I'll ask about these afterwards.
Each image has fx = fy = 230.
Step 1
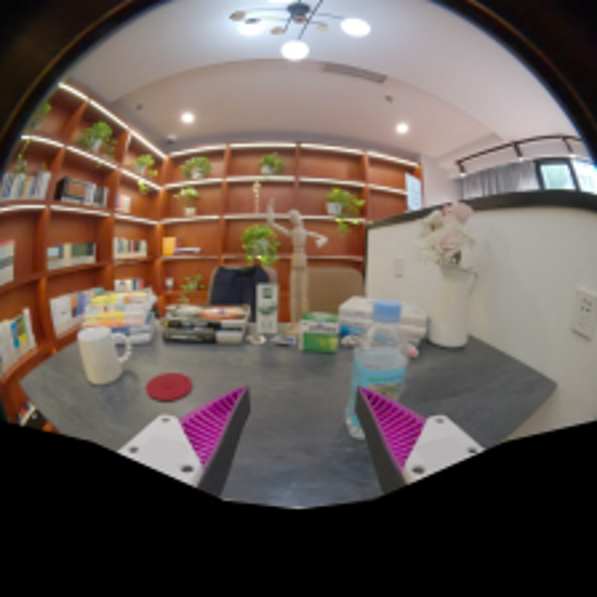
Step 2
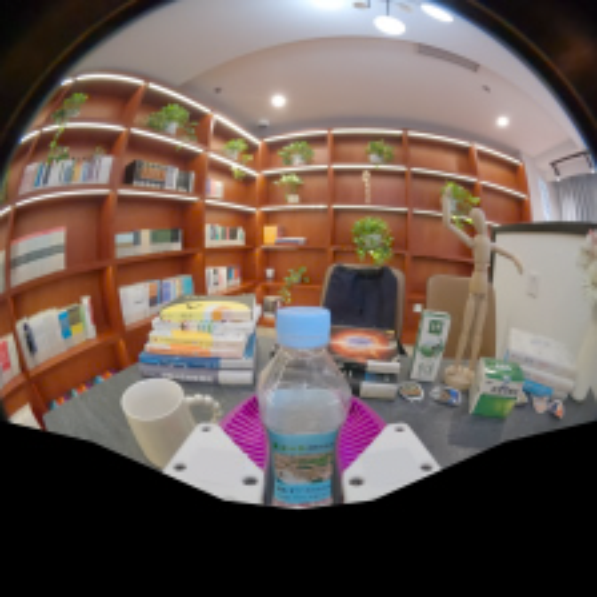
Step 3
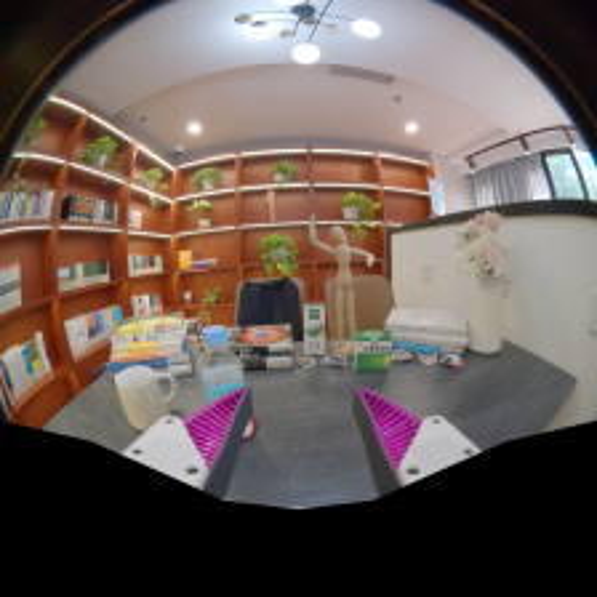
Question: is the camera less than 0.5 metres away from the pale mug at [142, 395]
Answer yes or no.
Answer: Yes

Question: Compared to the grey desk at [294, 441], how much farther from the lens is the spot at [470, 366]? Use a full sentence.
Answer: The difference in camera distance, the spot at [470, 366] minus the grey desk at [294, 441], is 0.14 metres.

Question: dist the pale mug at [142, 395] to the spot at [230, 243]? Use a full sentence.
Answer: A straight line from the pale mug at [142, 395] to the spot at [230, 243] would be 2.43 metres long.

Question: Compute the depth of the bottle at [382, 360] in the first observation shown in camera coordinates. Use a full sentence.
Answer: The camera is separated from the bottle at [382, 360] in the first observation shown by 0.22 metres.

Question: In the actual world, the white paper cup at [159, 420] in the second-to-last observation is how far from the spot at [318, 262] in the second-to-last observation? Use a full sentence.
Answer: The real-world distance between the white paper cup at [159, 420] in the second-to-last observation and the spot at [318, 262] in the second-to-last observation is approximately 2.41 metres.

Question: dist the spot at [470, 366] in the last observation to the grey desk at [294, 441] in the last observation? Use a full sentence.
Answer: The distance from the spot at [470, 366] in the last observation to the grey desk at [294, 441] in the last observation is 0.45 metres.

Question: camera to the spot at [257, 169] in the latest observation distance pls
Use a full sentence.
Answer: The z-distance from the camera to the spot at [257, 169] in the latest observation is 2.35 metres.

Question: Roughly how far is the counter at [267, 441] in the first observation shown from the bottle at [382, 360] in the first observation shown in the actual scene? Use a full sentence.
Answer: Measured point to point, the counter at [267, 441] in the first observation shown and the bottle at [382, 360] in the first observation shown are 0.17 metres apart.

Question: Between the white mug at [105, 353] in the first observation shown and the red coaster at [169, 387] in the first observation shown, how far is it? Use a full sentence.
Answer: Measured point to point, the red coaster at [169, 387] in the first observation shown and the white mug at [105, 353] in the first observation shown are 0.14 metres apart.

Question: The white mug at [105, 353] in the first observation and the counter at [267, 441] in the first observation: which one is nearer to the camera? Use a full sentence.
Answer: Weighing the white mug at [105, 353] in the first observation against the counter at [267, 441] in the first observation for camera distance, the nearer is the counter.

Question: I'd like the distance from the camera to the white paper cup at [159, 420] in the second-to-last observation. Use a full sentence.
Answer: The white paper cup at [159, 420] in the second-to-last observation has a depth from the camera of 0.17 metres.

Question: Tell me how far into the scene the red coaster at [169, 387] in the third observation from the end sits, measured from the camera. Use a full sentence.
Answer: The image puts the red coaster at [169, 387] in the third observation from the end at a depth of 0.32 metres.

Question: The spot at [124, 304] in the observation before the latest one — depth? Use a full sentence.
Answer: The camera is separated from the spot at [124, 304] in the observation before the latest one by 1.14 metres.

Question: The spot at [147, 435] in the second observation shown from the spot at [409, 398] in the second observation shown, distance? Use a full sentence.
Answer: The distance of the spot at [147, 435] in the second observation shown from the spot at [409, 398] in the second observation shown is about 0.38 metres.

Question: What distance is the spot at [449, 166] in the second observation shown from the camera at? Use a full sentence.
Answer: Measured from the camera, the spot at [449, 166] in the second observation shown is 1.76 metres away.

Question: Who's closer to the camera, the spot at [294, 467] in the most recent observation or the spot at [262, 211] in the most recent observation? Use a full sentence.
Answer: The spot at [294, 467] in the most recent observation and the spot at [262, 211] in the most recent observation differ in depth, and the closer of them is the spot at [294, 467] in the most recent observation.

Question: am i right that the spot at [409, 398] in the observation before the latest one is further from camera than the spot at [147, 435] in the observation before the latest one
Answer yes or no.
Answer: Yes

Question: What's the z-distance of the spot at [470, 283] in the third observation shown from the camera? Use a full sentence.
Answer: Looking through the camera, the spot at [470, 283] in the third observation shown is about 0.71 metres away.

